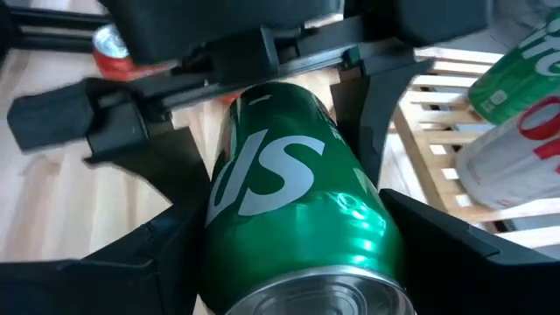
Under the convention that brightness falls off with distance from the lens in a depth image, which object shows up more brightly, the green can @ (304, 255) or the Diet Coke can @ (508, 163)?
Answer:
the green can
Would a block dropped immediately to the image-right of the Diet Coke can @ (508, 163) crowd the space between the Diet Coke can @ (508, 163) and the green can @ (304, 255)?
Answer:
no
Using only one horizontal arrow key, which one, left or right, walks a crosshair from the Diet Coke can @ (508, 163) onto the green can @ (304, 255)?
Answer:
left
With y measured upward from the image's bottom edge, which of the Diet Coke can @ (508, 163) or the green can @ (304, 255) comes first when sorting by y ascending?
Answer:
the green can
